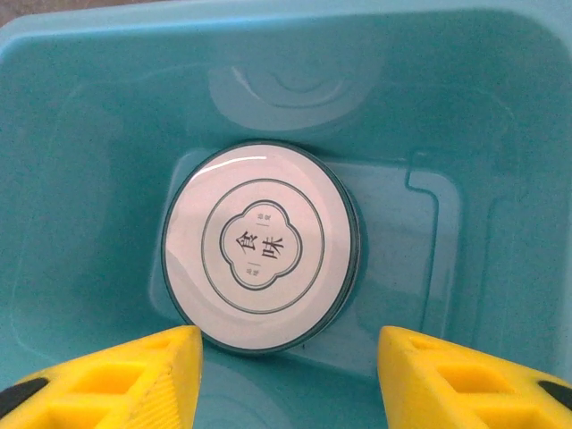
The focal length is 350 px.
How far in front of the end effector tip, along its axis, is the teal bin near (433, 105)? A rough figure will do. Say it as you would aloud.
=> Thirteen centimetres.
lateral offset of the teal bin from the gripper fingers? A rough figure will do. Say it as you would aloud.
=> Right by eight centimetres.
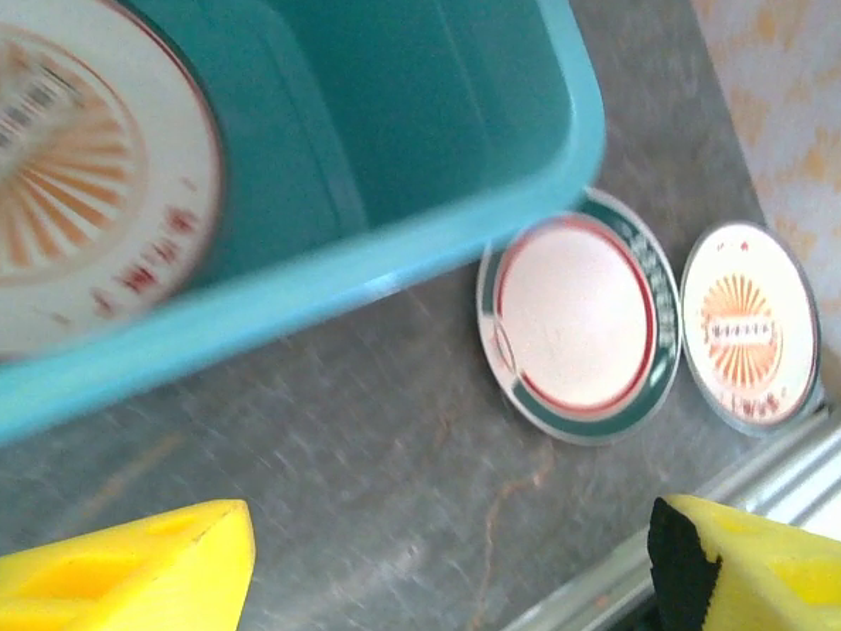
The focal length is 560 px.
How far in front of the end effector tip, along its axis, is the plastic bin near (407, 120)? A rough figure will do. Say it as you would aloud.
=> Twenty-two centimetres.
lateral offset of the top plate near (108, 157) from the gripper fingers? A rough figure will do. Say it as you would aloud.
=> Left by sixteen centimetres.
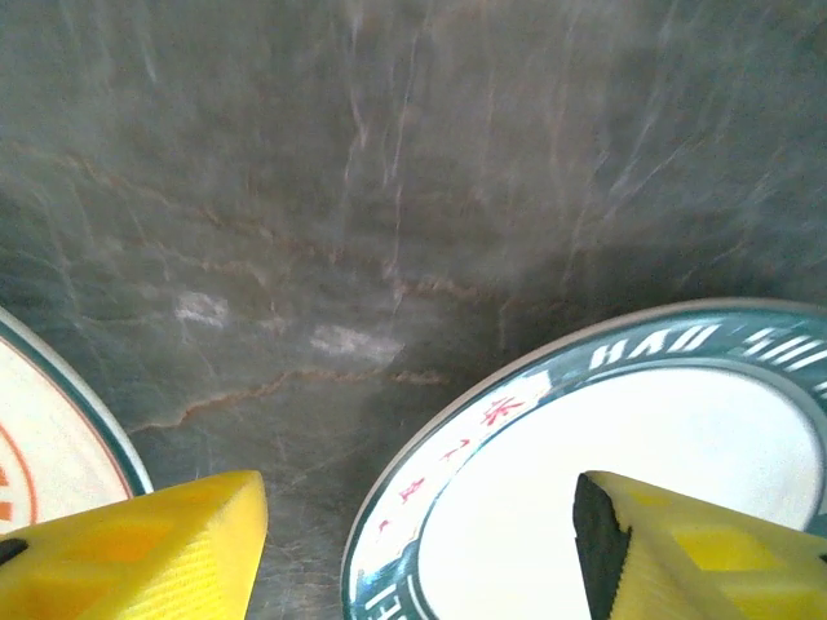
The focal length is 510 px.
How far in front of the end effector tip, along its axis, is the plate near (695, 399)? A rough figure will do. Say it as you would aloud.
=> Five centimetres.
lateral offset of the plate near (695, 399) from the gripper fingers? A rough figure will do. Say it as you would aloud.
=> Right by eight centimetres.
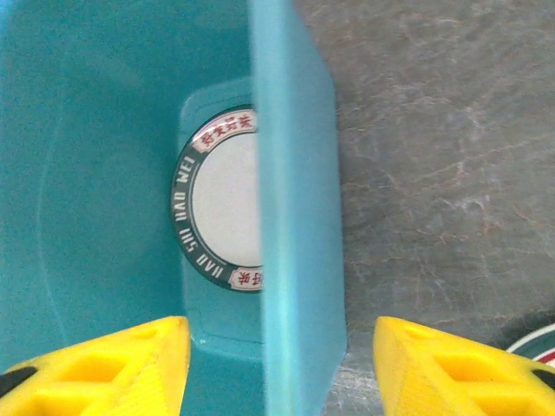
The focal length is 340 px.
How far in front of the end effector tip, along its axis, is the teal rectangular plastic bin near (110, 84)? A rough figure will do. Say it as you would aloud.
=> Twenty-five centimetres.
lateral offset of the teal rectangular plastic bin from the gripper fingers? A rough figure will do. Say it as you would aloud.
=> Left by fifteen centimetres.
